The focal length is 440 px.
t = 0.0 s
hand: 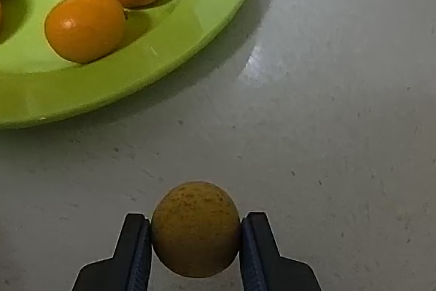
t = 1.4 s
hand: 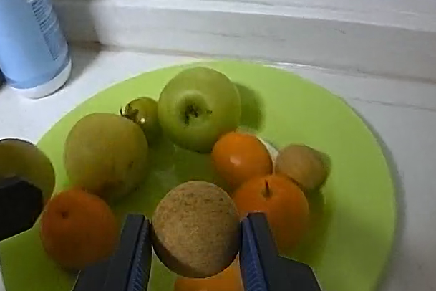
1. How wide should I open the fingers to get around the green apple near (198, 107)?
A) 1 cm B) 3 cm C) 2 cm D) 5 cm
D
